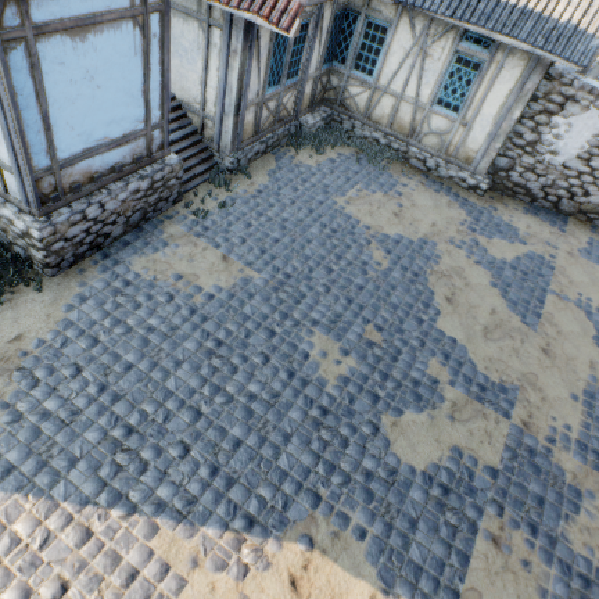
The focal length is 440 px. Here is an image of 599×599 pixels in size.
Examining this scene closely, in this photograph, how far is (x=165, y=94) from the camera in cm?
795

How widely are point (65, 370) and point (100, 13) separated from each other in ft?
16.2

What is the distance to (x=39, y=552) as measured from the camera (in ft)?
14.8

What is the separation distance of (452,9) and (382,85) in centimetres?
237

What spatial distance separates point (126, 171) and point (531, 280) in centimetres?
883

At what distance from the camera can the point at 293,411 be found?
6549 mm

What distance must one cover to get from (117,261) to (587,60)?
1034 cm

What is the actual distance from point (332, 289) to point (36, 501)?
5.89m

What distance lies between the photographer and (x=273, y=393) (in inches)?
264

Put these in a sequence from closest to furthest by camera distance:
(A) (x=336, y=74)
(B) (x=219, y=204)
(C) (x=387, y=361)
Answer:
1. (C) (x=387, y=361)
2. (B) (x=219, y=204)
3. (A) (x=336, y=74)

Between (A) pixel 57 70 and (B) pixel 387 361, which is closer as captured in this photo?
(A) pixel 57 70

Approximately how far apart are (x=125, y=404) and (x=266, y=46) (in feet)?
25.9

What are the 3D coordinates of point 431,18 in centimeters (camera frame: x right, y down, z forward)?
(307, -657, 1124)

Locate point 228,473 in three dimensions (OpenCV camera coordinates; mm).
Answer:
(-949, 2305, 5647)

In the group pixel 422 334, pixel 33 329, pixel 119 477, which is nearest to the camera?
pixel 119 477

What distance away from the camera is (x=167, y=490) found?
17.4ft

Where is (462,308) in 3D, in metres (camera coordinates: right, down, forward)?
(3.24, 0.21, 9.14)

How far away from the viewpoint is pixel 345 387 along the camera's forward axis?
7086 mm

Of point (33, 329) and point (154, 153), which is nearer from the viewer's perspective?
point (33, 329)

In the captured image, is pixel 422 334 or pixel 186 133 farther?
pixel 186 133

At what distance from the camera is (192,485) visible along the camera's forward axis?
213 inches

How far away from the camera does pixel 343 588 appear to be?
16.5 ft

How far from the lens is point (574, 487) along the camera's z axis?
22.2ft
